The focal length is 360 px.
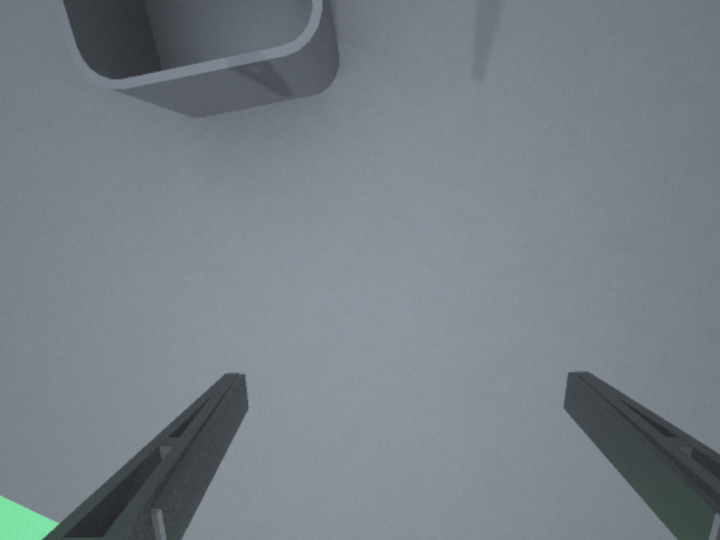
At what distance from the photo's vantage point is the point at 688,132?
0.655 feet

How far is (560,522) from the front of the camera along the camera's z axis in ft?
0.86

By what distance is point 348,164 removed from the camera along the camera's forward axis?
210mm

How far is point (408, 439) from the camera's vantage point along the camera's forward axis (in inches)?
9.92

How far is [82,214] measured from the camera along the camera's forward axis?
224 millimetres

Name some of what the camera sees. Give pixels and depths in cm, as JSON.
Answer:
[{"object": "bin", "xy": [196, 25], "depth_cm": 19.4}]

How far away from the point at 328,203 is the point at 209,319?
109mm

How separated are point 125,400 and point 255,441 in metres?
0.10

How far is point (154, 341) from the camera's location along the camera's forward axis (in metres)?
0.24

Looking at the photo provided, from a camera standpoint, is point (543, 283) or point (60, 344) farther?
point (60, 344)

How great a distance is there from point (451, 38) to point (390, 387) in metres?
0.21

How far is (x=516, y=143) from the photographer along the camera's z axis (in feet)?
0.67

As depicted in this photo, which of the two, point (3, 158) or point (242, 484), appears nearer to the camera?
point (3, 158)

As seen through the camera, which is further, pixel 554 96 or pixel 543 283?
pixel 543 283

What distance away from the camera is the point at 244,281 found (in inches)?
9.05

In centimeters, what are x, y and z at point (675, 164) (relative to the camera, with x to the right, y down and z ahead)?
(17.5, -5.8, 20.4)

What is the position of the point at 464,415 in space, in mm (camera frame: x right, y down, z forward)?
(70, 98, 246)

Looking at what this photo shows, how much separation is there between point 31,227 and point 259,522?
0.847ft
